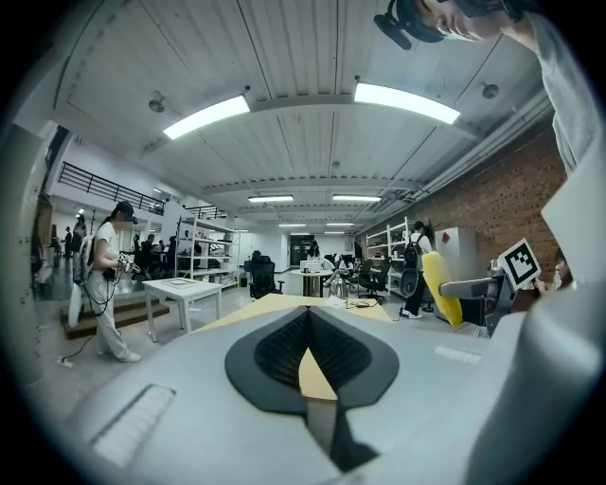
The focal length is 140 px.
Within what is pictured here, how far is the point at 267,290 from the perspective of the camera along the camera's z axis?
8.521 feet

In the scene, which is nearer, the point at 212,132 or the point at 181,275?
the point at 212,132

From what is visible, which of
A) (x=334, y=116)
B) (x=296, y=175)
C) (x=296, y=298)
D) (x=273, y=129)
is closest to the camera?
(x=296, y=298)

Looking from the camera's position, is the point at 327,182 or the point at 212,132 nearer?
the point at 212,132

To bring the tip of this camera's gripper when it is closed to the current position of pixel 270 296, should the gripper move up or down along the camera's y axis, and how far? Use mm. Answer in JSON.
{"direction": "down", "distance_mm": 494}

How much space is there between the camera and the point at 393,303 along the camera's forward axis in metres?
2.768

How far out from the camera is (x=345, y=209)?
460.4 cm

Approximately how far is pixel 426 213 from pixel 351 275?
2.816m

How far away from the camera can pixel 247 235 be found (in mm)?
5428

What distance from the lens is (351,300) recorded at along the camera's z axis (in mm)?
1088

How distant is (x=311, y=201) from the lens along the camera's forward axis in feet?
14.369

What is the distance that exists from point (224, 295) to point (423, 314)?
4461 millimetres

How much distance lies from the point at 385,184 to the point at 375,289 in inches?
93.80

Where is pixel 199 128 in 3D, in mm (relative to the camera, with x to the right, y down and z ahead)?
(-1308, -1356, 1258)

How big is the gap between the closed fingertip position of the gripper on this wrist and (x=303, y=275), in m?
2.755

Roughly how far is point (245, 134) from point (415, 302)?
3.752 m

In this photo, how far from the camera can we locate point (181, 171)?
237.5cm

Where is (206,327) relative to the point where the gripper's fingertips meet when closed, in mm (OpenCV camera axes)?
(-516, 412, 471)

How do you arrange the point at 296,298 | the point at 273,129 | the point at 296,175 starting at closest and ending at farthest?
the point at 296,298, the point at 273,129, the point at 296,175

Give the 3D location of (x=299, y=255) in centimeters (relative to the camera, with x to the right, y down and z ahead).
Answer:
(-20.9, 69.0, 553.0)

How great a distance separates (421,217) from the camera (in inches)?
116.81

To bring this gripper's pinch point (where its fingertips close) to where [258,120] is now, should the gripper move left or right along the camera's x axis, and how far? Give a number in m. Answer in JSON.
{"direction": "left", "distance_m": 0.612}

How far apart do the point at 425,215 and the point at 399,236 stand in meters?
0.928

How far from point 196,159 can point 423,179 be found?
489.0 cm

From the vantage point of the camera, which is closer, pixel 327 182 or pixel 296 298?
pixel 296 298

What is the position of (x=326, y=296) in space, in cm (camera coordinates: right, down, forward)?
(56.3, 155.7, 361.2)

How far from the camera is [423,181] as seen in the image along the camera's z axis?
273.8 cm
